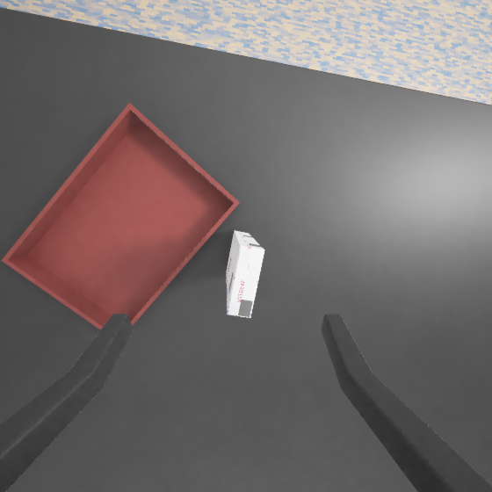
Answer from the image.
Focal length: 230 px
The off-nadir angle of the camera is 10°.
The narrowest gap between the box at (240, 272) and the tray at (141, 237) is 15 millimetres.
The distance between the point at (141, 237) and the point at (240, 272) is 141 millimetres.
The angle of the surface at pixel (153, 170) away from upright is 90°.
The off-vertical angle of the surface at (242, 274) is 90°.
